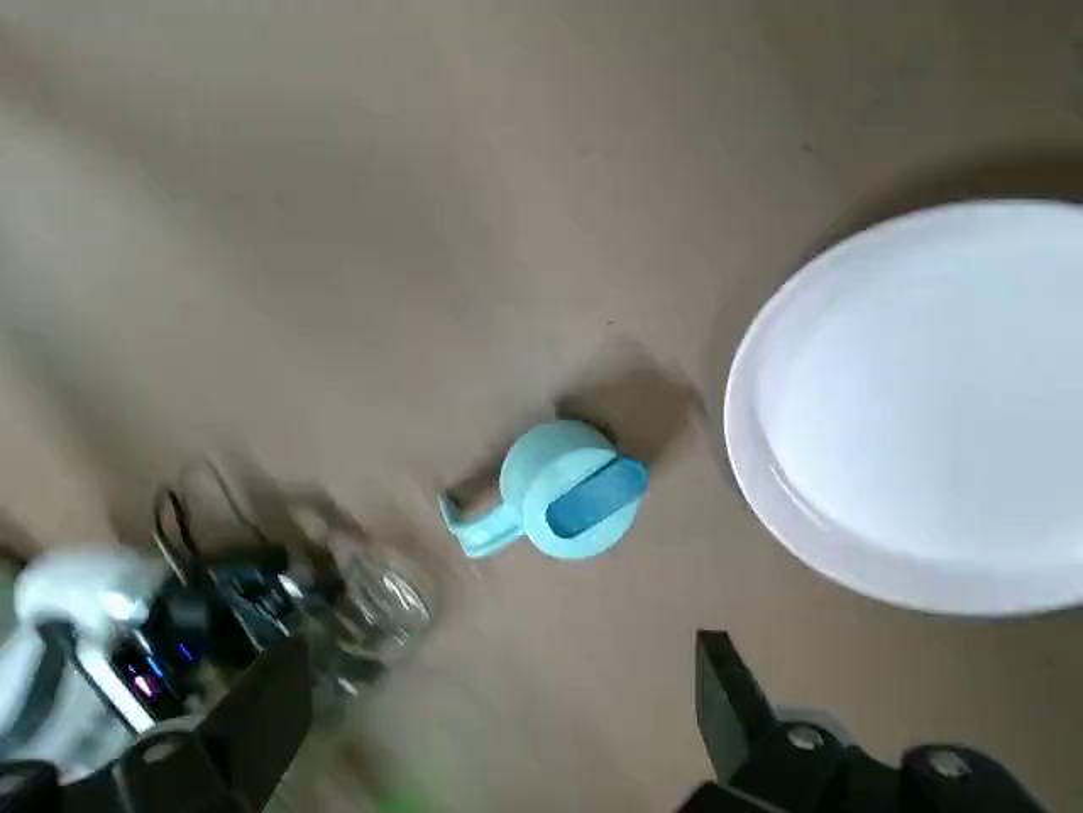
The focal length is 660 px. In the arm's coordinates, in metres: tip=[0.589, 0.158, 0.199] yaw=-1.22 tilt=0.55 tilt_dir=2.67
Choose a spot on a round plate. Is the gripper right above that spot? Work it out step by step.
Round plate: at (904, 390)
Where the gripper would land: (694, 351)
Offset right in the image ~ 0.091 m
Offset up in the image ~ -0.002 m
Image right, in the arm's axes = (cos(yaw), sin(yaw)) = (cos(-1.22), sin(-1.22)) = (0.344, -0.939)
Image up, in the arm's axes = (-sin(yaw), cos(yaw)) = (0.939, 0.344)
Move = offset right * image right + offset up * image up = 0.091 * (0.344, -0.939) + (-0.002) * (0.939, 0.344) = (0.029, -0.086) m
Target = tip + move = (0.589, 0.158) + (0.029, -0.086) = (0.618, 0.072) m
Length of the move = sqrt(0.029**2 + (-0.086)**2) = 0.091 m
Lined up (within 0.02 m)? 0.091 >= 0.02, so no
